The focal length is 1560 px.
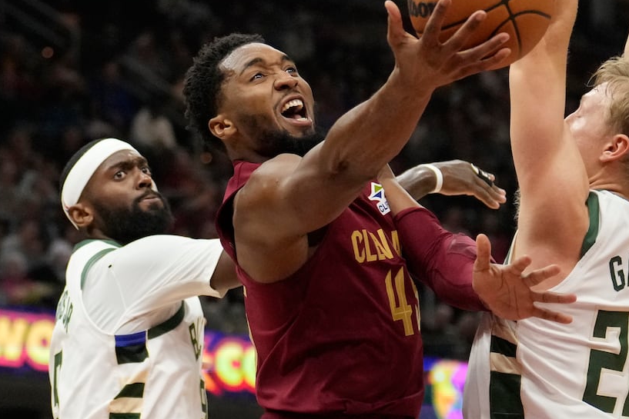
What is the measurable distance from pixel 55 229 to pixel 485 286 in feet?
33.1

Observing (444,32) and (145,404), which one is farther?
(145,404)

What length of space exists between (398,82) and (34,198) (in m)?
10.6

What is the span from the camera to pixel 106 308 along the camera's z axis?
544 cm

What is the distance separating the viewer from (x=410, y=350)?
4160 mm

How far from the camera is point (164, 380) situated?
5.44 metres

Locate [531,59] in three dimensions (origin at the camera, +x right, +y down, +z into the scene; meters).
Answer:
(0.55, -0.38, 3.93)

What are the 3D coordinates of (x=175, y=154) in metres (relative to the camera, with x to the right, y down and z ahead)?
(-1.38, -0.54, 15.65)

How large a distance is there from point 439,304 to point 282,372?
11432 mm

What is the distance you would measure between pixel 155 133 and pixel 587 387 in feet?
40.3

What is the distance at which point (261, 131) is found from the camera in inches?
171

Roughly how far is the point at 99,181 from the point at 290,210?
223 centimetres

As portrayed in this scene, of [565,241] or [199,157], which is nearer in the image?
[565,241]

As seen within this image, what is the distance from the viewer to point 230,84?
4.42 meters

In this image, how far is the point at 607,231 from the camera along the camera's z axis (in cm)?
395

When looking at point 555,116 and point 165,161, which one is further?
point 165,161

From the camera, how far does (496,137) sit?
65.0 feet

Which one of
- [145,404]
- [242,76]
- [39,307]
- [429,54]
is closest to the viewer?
[429,54]

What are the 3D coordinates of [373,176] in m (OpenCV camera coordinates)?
(0.13, -0.08, 3.61)

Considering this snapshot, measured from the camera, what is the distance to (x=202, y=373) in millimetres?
5574

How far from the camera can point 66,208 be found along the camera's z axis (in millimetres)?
6006

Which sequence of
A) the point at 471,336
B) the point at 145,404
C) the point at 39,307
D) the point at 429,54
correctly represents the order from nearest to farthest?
the point at 429,54
the point at 145,404
the point at 39,307
the point at 471,336

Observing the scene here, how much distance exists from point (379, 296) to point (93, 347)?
164 centimetres
